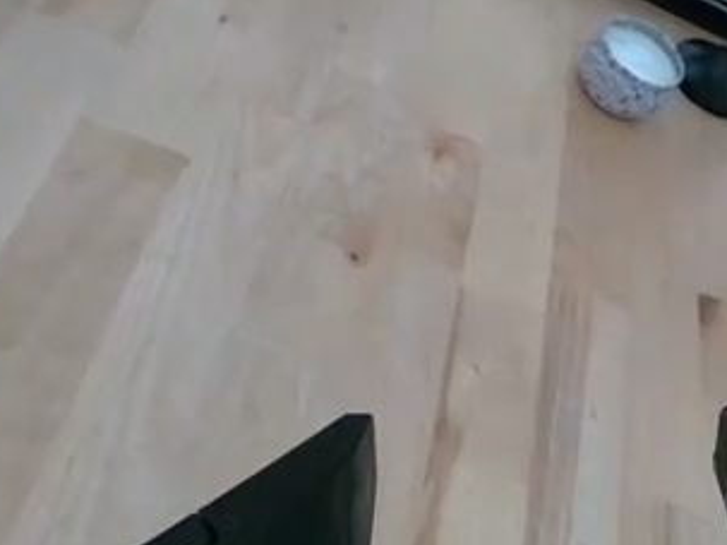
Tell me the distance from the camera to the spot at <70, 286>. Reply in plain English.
The spot at <70, 286> sits 12.8 inches from the camera.
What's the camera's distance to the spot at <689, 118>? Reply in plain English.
The scene depth at the spot at <689, 118> is 19.8 inches.
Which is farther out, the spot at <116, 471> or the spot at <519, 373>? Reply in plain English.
In terms of distance to the camera, between the spot at <116, 471> and the spot at <519, 373> the larger belongs to the spot at <519, 373>.
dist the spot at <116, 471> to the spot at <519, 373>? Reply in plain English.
The Euclidean distance from the spot at <116, 471> to the spot at <519, 373> measures 7.0 inches.
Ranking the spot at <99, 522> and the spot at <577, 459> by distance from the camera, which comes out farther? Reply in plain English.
Comparing the spot at <99, 522> with the spot at <577, 459>, the object at greater depth is the spot at <577, 459>.
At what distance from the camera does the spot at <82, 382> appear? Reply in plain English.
In this image, the depth of the spot at <82, 382> is roughly 12.1 inches.
